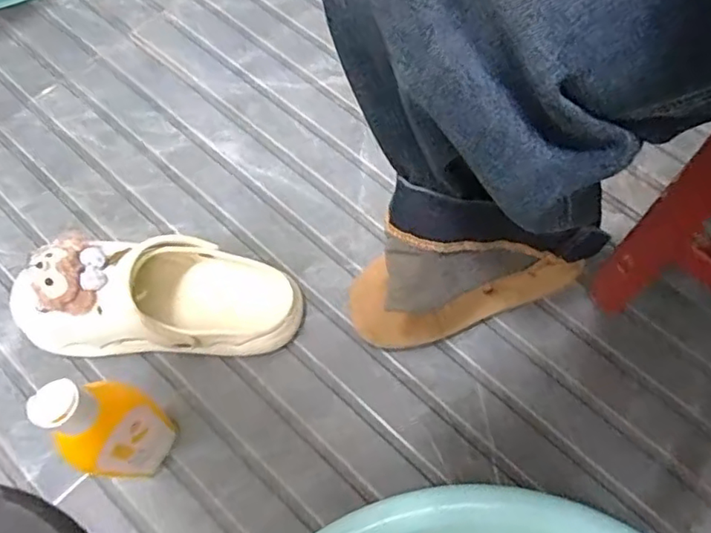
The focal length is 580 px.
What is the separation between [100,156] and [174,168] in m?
0.094

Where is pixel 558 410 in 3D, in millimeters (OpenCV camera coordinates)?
(188, 134, 542)

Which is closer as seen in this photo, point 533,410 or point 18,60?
point 533,410

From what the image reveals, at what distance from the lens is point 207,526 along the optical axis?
0.500 m

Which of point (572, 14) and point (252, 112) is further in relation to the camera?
point (252, 112)

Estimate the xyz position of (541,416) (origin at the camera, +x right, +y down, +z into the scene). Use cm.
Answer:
(17.2, 13.8, 53.9)

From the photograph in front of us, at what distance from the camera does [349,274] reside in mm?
596

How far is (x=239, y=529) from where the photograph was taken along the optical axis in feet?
1.626

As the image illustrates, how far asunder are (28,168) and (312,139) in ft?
1.048

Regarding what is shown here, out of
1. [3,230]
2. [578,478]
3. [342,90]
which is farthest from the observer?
[342,90]

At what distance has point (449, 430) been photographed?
0.531 metres

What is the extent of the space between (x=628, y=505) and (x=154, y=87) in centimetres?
67.7

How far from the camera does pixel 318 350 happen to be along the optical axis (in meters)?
0.566

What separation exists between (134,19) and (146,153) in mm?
215

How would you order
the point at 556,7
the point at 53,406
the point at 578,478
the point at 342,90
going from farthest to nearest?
the point at 342,90 > the point at 578,478 > the point at 53,406 > the point at 556,7

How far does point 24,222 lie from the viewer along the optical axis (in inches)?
24.77

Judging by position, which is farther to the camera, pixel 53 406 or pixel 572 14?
pixel 53 406

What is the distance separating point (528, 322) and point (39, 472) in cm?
47.4

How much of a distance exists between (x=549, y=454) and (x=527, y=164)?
35.0cm

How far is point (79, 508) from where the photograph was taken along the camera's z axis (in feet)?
1.654

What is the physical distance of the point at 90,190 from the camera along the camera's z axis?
0.638m

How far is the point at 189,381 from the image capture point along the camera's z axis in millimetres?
553

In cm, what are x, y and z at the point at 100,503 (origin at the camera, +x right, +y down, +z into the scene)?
(-22.2, 20.7, 50.8)
